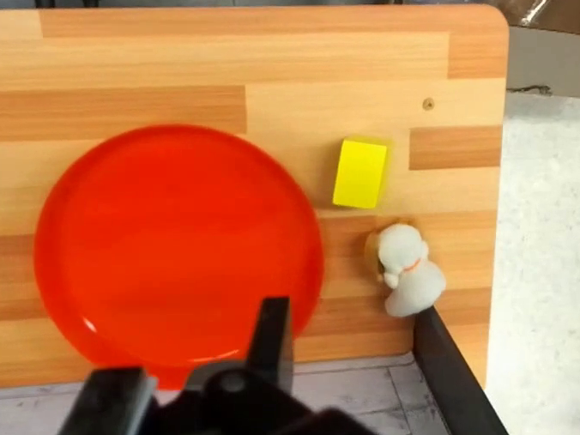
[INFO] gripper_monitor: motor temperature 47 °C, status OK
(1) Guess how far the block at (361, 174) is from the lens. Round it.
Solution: Maybe 16 inches.
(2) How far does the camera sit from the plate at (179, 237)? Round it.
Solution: 17 inches, roughly.
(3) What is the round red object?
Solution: It is a plate.
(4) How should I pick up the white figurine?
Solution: Grip it gently around its body and lift it straight up.
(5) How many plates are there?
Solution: One plate.
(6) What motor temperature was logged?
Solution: The logged motor temperature was 47 °C.
